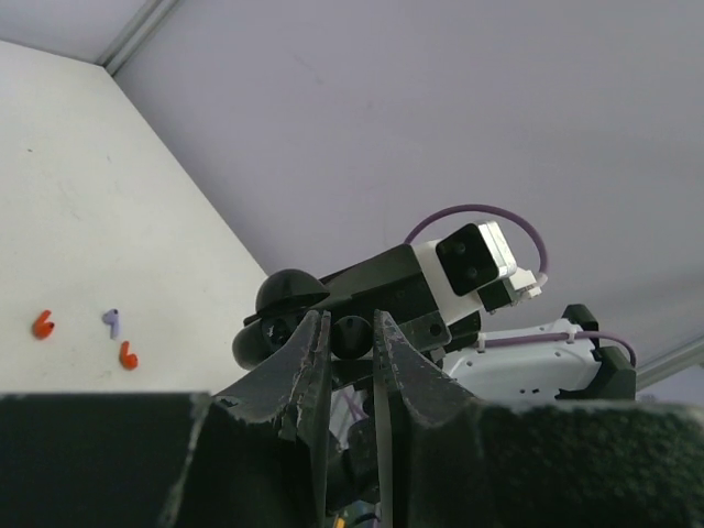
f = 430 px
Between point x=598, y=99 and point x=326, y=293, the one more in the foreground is point x=326, y=293.
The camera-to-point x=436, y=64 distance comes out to 69.9 centimeters.
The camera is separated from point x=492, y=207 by 73.1 centimeters.
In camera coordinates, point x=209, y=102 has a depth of 78.1 centimeters.
